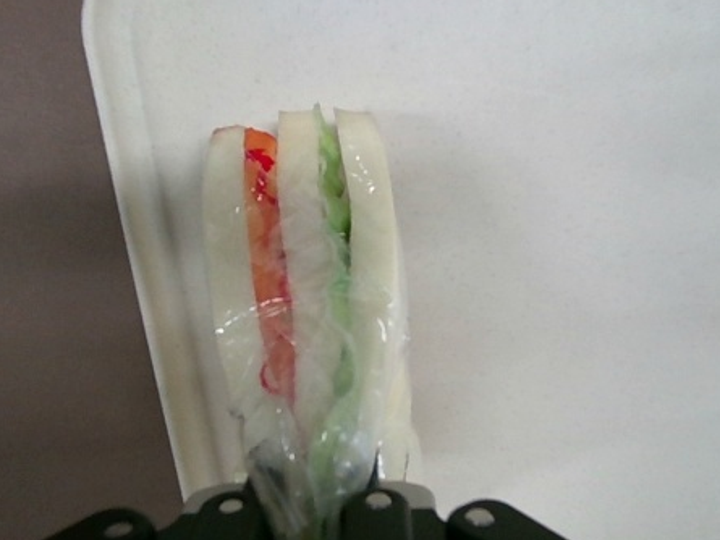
What depth does the camera see the cream tray seen at [662, 177] at? No need to be exact.
=> 21 cm.
The surface at [177, 306] is it farther from camera than the sandwich seen at [311, 288]? Return a boolean.
=> True
Which is further into the scene, the surface at [709, 162] or the surface at [94, 469]?
=> The surface at [94, 469].
